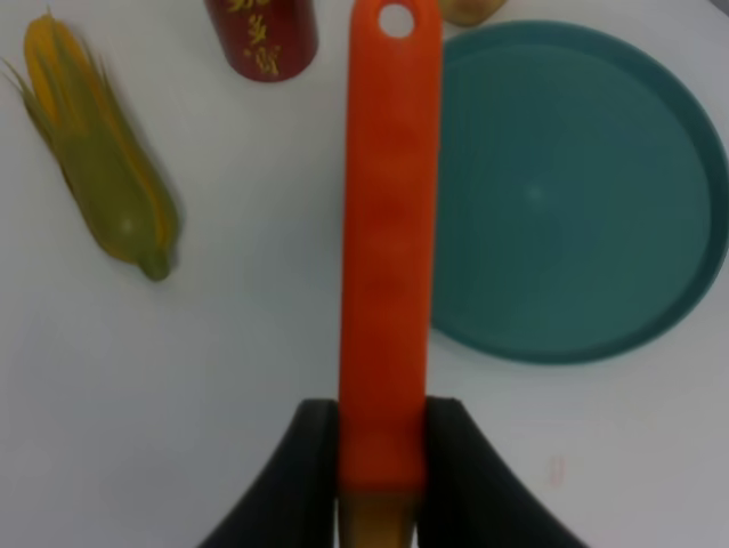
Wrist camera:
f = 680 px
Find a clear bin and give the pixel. no clear bin visible
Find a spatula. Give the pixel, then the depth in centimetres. (x=391, y=228), 10.4 cm
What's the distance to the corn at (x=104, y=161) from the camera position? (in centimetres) 38.9 cm
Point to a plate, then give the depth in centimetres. (x=570, y=207), 41.7 cm
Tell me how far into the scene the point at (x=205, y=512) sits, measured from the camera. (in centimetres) 36.8 cm
